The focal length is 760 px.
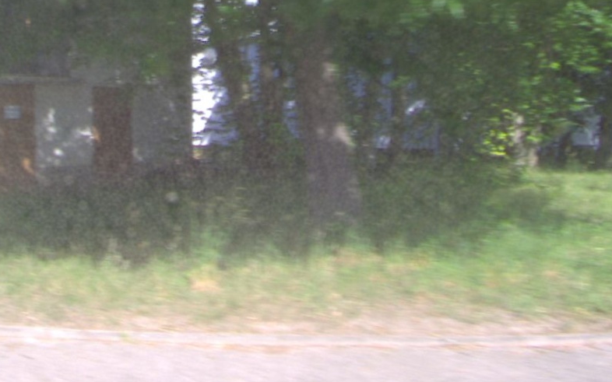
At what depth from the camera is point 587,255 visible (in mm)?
7493

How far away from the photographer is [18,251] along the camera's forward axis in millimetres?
6686

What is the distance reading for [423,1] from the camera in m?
4.30

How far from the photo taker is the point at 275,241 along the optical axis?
7259 mm

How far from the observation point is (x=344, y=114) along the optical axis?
7.33 m

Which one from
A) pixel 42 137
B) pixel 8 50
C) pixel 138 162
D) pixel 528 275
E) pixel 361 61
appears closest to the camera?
pixel 8 50

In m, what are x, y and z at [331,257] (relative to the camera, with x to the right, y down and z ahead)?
(0.18, 0.53, 6.58)

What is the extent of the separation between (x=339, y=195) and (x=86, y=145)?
786 centimetres

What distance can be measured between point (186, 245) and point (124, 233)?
42.8 inches

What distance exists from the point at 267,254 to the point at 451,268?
4.89ft

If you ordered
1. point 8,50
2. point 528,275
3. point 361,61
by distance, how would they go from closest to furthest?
1. point 8,50
2. point 528,275
3. point 361,61

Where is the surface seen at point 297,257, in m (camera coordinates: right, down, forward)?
(-0.10, 0.54, 6.76)

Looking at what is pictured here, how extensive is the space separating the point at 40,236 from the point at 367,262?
3.27 metres

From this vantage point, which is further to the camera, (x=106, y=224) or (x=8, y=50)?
(x=106, y=224)

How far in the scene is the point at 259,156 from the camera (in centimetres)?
1336

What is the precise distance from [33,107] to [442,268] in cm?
870

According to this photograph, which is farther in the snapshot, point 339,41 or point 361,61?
point 361,61

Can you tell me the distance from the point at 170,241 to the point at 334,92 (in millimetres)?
2040

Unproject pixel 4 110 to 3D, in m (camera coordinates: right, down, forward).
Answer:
(-5.16, -1.32, 12.40)

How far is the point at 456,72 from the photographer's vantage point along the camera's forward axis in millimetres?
12196

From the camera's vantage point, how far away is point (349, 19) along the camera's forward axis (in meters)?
4.74

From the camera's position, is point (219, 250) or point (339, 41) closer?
point (219, 250)

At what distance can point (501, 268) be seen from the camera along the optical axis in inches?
246
